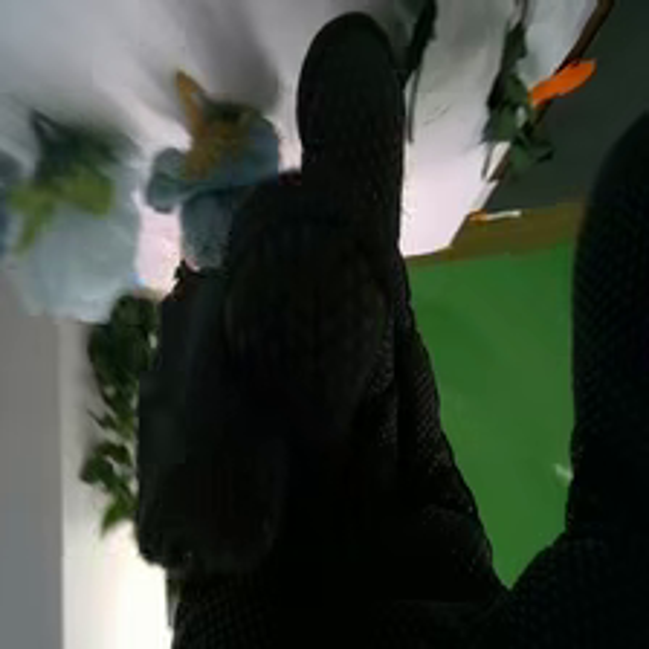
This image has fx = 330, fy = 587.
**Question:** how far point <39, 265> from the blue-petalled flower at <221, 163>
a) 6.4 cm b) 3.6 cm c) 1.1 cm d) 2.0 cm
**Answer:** a

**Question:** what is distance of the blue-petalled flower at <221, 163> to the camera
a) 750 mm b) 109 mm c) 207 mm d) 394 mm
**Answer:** b

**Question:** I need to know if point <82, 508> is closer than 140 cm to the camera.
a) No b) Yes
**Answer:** a

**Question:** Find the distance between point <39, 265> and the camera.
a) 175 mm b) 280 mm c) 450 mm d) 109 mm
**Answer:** d

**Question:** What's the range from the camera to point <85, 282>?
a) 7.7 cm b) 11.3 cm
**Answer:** b

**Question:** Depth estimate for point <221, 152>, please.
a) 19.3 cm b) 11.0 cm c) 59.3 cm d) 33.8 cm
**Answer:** b

